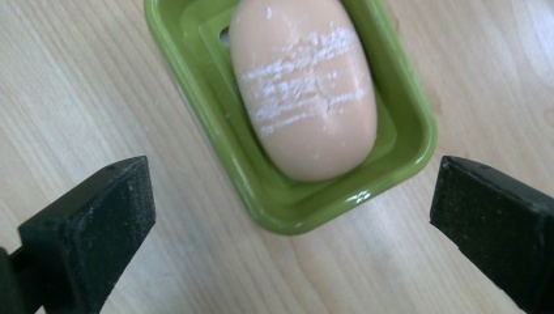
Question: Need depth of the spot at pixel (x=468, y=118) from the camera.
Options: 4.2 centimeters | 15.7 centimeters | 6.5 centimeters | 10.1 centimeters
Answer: 15.7 centimeters

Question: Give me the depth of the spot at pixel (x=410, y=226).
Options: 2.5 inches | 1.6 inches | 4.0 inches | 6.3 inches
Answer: 6.3 inches

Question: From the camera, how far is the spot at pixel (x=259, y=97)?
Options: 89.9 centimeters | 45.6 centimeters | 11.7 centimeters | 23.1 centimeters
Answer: 11.7 centimeters

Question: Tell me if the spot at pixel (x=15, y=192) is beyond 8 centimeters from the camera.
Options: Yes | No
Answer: Yes

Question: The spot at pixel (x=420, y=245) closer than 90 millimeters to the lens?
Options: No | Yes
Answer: No

